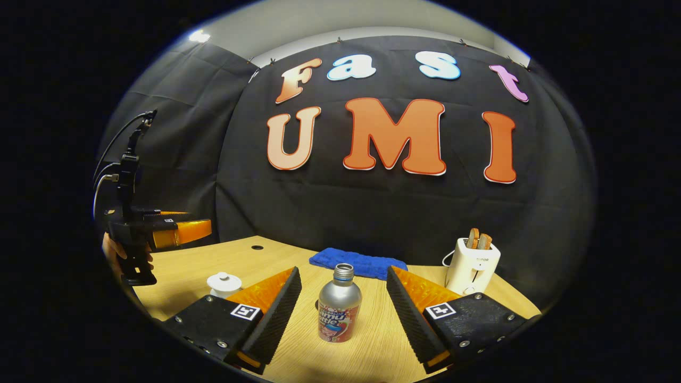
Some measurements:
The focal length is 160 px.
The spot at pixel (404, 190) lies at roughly 0.489 metres from the camera.
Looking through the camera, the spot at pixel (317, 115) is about 0.505 metres away.
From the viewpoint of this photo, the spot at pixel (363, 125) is 0.471 metres away.
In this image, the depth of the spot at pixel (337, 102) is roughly 0.471 metres.
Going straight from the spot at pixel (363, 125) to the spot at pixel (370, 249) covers 0.492 metres.
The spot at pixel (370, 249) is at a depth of 0.563 metres.
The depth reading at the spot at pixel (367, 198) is 0.531 metres.
